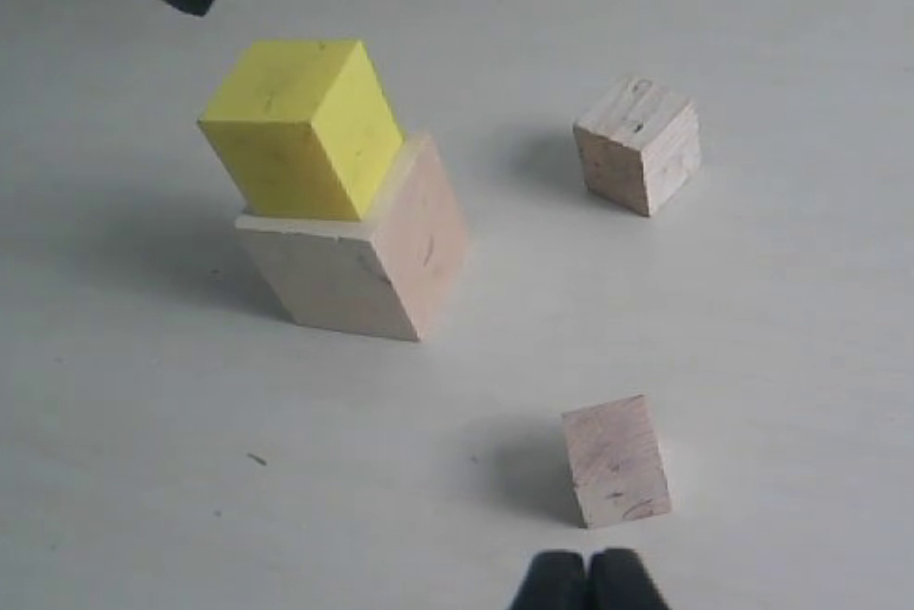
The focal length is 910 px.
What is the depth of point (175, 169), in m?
0.634
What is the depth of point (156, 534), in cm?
45.4
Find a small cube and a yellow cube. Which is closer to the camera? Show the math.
Small cube: at (638, 136), depth ≈ 49.1 cm
Yellow cube: at (301, 127), depth ≈ 40.1 cm
Compare the depths: 40.1 < 49.1
Closer: yellow cube
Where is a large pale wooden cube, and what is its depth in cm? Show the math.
Location: (375, 275)
Opposite edges: (281, 300), (462, 216)
Apparent size = √((462 − 281)² + (300 − 216)²) = 200 px
Real size ≈ 11.0 cm
Distance from the camera = focal length × real size ÷ apparent size = 910 × 11.0 ÷ 200 = 50.0 cm
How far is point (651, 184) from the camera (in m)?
0.507
